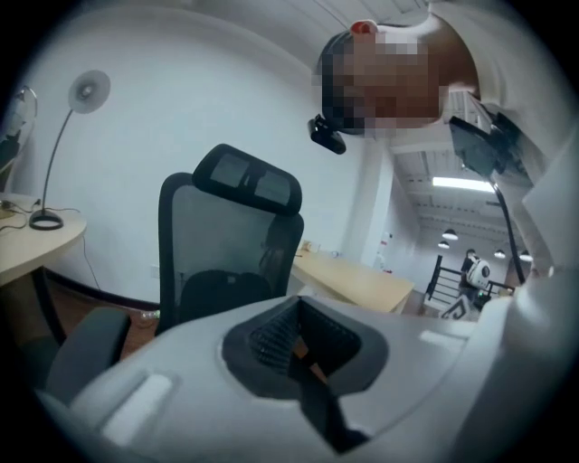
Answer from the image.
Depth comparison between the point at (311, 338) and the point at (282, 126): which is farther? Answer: point at (282, 126)
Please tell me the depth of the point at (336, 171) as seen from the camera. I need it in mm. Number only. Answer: 1392
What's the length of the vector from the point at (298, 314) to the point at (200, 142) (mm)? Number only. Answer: 1032
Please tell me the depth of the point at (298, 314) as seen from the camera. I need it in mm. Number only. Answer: 101
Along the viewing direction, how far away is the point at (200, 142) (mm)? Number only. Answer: 679
